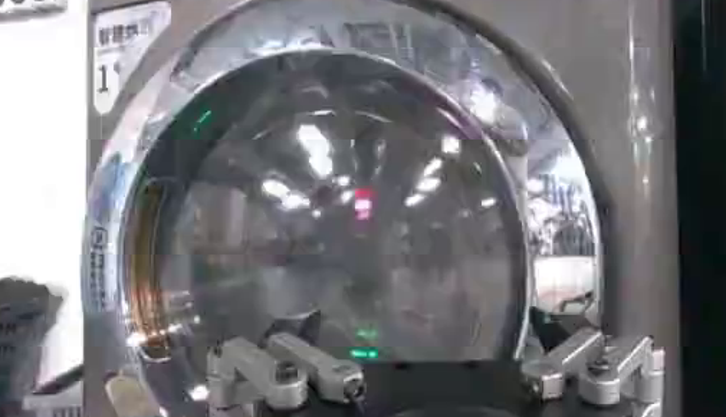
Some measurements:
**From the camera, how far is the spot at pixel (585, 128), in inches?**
Its depth is about 17.3 in.

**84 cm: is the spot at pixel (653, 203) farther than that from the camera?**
no

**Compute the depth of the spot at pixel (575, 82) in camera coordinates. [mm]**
It's 446 mm away.

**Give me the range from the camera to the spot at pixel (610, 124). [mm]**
Somewhere near 436 mm.

